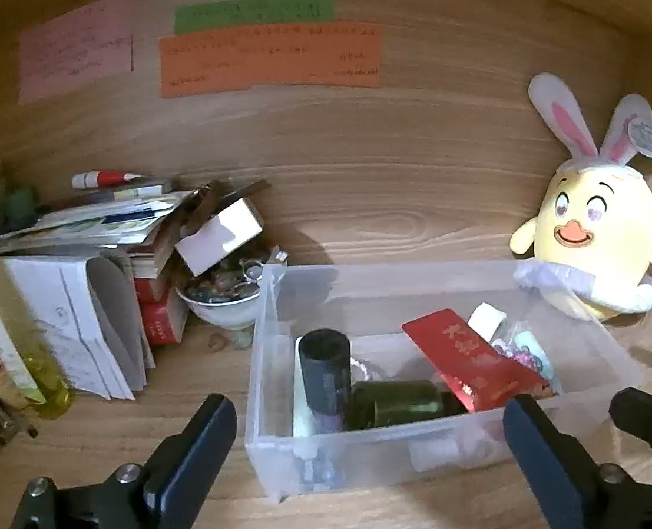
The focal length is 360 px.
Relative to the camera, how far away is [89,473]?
19.7cm

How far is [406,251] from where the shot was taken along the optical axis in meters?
0.41

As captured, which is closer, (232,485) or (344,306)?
(232,485)

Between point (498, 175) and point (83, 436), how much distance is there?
1.620ft

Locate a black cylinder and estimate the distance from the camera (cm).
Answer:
(323, 372), 16.9 cm

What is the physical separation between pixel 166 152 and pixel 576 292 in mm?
417

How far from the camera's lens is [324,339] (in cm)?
18.0

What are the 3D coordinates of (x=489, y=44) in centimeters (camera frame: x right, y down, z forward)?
(16.0, -23.6, 29.9)

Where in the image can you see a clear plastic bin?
(275, 449)

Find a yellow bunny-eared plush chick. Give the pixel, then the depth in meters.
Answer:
[595,248], 0.279 meters

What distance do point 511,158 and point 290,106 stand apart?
0.25 meters

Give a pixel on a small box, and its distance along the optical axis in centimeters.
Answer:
[221,236], 29.7 centimeters

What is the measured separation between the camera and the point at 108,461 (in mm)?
209

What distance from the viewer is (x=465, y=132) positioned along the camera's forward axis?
1.144 ft

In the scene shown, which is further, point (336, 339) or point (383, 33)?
point (383, 33)

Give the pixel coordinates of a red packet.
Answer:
(464, 361)

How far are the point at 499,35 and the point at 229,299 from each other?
0.37 meters

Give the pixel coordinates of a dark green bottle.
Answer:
(399, 402)

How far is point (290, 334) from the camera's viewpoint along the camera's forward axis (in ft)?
1.05

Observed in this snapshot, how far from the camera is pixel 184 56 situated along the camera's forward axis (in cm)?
28.1

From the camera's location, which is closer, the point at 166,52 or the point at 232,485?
the point at 232,485

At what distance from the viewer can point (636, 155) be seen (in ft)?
0.96

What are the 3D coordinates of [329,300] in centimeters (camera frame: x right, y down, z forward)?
(0.3, 3.1, 30.7)
